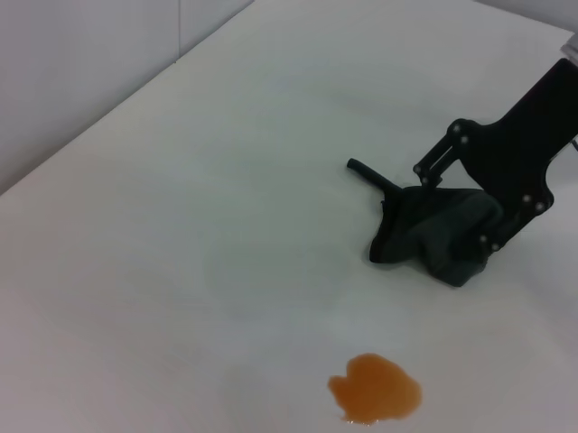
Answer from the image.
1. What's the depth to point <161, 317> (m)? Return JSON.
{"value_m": 0.363}
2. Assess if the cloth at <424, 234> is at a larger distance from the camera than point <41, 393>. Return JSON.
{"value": true}
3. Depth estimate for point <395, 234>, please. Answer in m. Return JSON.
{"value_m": 0.420}
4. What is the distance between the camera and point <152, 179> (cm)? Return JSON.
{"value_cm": 45.0}
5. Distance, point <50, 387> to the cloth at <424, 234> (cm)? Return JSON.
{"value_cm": 26.7}
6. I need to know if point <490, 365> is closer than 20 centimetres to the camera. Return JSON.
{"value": false}
